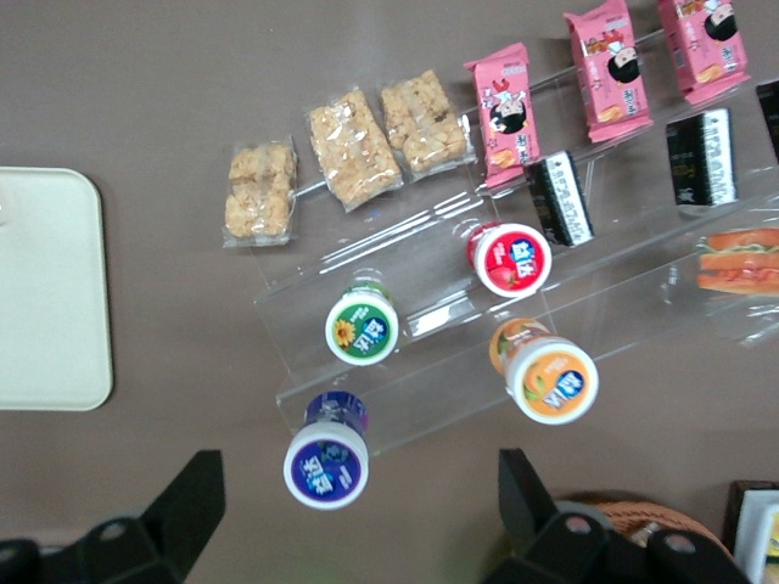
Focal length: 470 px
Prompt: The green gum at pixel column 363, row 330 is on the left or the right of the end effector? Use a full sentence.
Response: Compared with the jaws, the green gum at pixel column 363, row 330 is off to the left.

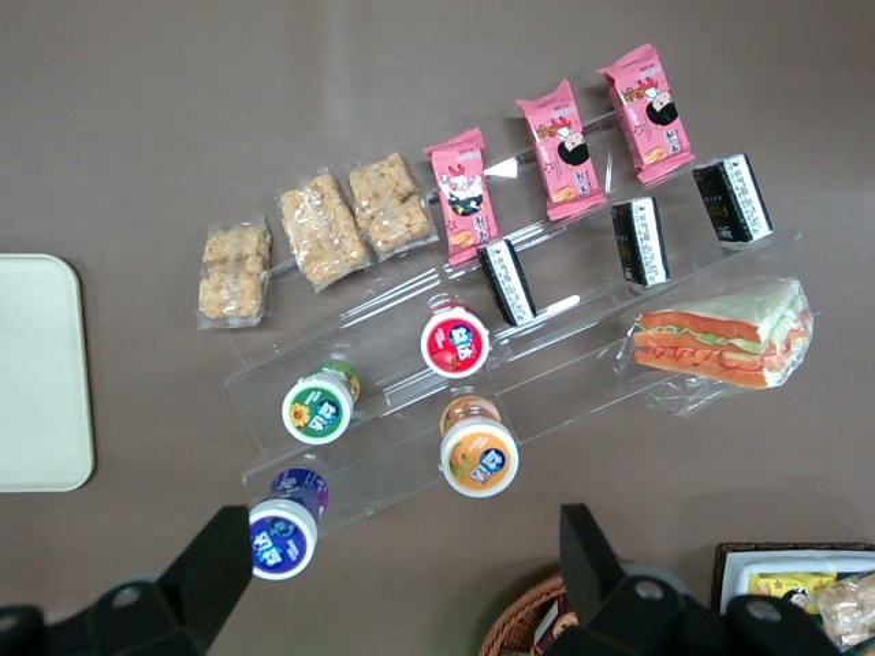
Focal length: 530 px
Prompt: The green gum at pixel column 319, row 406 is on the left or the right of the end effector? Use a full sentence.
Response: Compared with the jaws, the green gum at pixel column 319, row 406 is off to the left.

